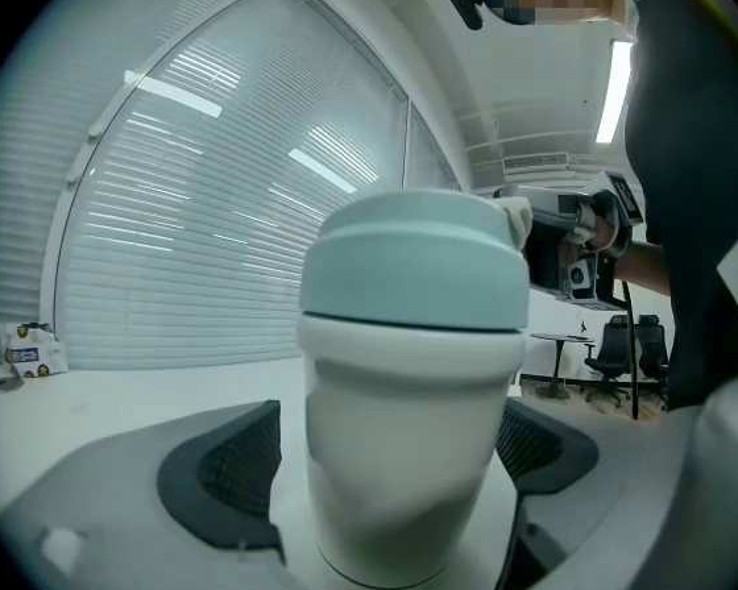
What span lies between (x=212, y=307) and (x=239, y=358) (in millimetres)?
140

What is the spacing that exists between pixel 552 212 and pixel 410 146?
1268 millimetres

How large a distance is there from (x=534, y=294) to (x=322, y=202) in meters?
2.84

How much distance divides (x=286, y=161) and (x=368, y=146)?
0.45m

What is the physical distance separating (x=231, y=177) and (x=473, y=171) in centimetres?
333.3

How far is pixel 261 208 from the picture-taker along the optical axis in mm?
479

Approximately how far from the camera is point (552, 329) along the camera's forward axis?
196.4 centimetres

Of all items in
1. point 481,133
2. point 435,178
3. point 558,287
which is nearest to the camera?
point 558,287

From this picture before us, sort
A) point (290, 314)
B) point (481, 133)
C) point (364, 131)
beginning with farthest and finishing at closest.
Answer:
point (481, 133) > point (364, 131) > point (290, 314)

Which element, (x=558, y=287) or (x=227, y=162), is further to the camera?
(x=227, y=162)

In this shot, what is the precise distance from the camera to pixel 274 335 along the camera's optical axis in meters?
0.52

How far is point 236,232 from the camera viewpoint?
0.43 meters

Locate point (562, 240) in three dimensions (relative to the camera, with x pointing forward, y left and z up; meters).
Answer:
(0.149, -0.197, 0.061)

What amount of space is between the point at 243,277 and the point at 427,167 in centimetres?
138.4

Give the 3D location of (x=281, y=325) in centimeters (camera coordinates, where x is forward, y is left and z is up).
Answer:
(53.2, 24.5, -8.4)

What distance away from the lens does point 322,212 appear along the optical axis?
2.066 ft

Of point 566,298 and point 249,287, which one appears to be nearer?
point 566,298

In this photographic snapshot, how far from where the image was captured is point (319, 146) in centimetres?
59.9

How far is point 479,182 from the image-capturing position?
2.62m

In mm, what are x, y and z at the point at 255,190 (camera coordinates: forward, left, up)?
(460, 299, 274)

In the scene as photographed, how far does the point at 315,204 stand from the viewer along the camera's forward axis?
1.997 ft

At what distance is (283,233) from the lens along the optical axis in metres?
0.53
